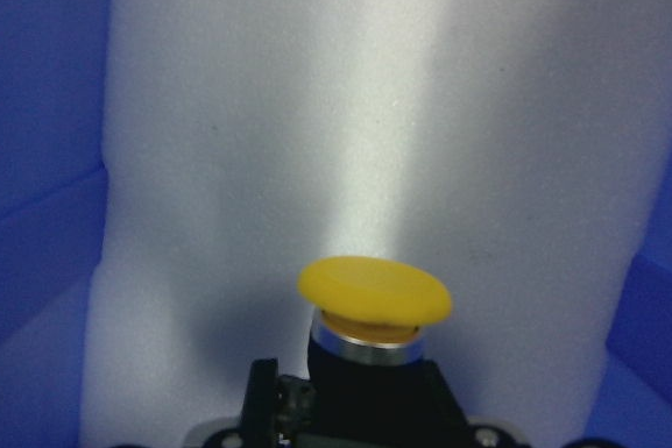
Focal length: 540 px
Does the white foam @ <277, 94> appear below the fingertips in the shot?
No.
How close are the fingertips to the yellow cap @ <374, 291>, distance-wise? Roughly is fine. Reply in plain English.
3 cm, roughly.
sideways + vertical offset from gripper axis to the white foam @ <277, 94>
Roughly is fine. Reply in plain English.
Go 2 cm left and 9 cm up.
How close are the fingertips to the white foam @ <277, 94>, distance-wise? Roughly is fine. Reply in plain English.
9 cm, roughly.
